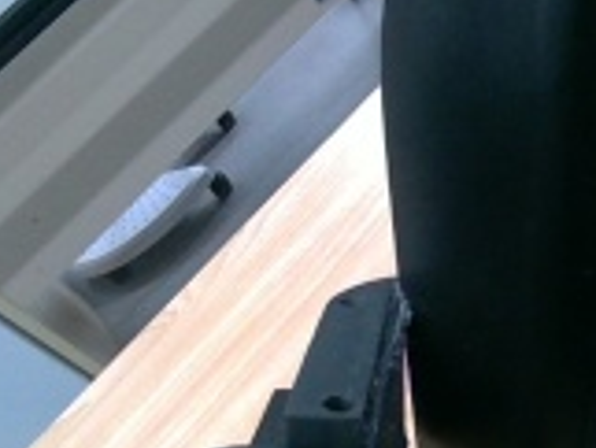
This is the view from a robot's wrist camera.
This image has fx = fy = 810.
Operator: What's the z-distance of point (135,175) from the camera? Reply in plain English.
Robot: Depth: 1.585m.
Operator: What is the distance between point (135,175) and the black curved cover at (549,227), measured point to point? Reply in plain English.
Robot: Around 1.550m.
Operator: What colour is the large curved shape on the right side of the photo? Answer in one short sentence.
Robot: The large curved shape on the right is black.
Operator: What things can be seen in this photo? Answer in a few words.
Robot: Wooden surface, black gripper parts, pale object with dark ends
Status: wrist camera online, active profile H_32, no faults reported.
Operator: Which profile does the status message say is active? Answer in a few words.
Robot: Profile H_32
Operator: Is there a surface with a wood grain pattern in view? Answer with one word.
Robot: Yes
